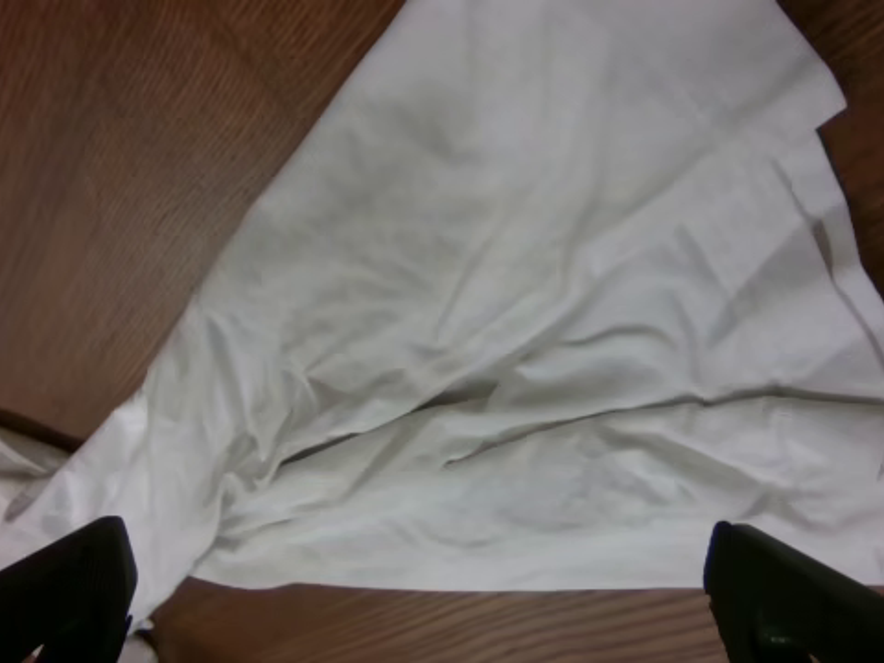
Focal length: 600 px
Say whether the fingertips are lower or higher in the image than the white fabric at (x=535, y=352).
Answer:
lower
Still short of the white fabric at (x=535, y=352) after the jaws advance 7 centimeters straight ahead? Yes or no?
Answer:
yes
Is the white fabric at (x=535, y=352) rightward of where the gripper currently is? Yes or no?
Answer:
yes
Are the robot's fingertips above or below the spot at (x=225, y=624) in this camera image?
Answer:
above
